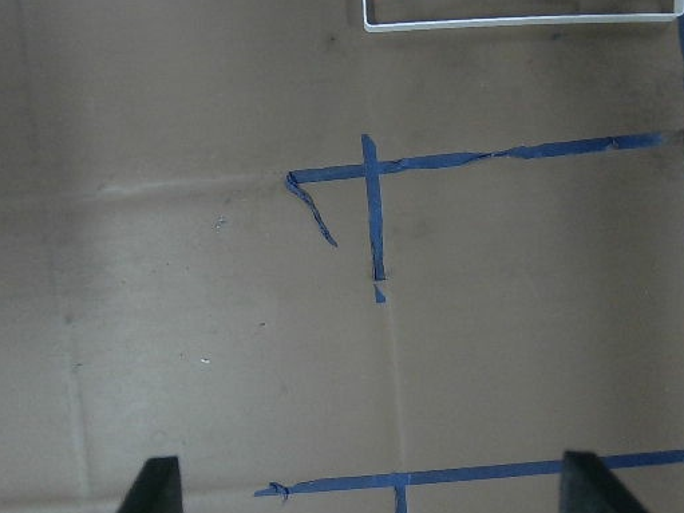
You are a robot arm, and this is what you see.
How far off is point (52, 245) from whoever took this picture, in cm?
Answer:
47.3 centimeters
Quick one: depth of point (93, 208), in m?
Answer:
0.470 meters
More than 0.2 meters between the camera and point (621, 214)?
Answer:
yes
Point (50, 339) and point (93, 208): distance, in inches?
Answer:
4.3 inches
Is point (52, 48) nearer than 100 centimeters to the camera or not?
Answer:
yes
